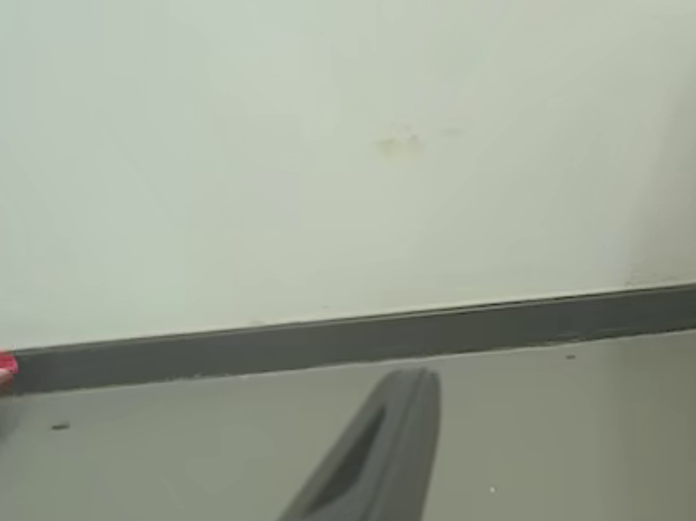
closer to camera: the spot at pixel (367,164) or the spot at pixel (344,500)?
Between the spot at pixel (367,164) and the spot at pixel (344,500), the lens is nearest to the spot at pixel (344,500).
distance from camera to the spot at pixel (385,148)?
The spot at pixel (385,148) sits 69.6 cm from the camera.
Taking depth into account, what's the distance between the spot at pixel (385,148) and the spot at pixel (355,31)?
Measured in 3D, the distance from the spot at pixel (385,148) to the spot at pixel (355,31) is 8.8 cm.
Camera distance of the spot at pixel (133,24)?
In this image, the depth of the spot at pixel (133,24) is roughly 68.9 cm.
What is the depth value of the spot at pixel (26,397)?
Relative to the camera, the spot at pixel (26,397) sits at a depth of 92.5 cm.
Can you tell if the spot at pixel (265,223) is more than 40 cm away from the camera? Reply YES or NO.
YES
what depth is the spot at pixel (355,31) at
Relative to the camera, the spot at pixel (355,31) sits at a depth of 64.9 cm.
